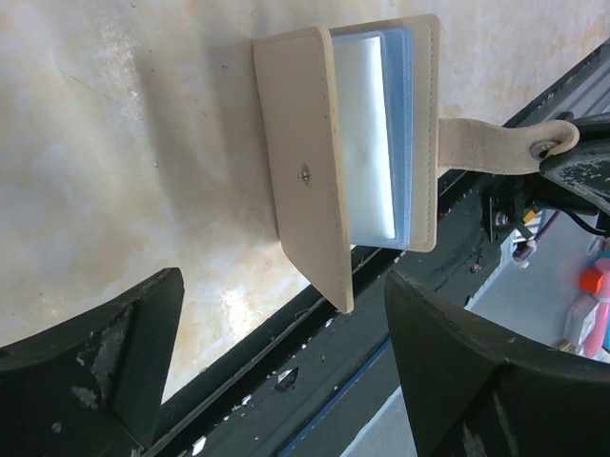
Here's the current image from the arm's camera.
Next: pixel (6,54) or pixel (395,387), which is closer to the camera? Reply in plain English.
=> It's pixel (6,54).
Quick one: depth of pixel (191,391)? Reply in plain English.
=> 8.4 in or so.
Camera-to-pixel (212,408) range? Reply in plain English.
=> It's about 9.0 in away.
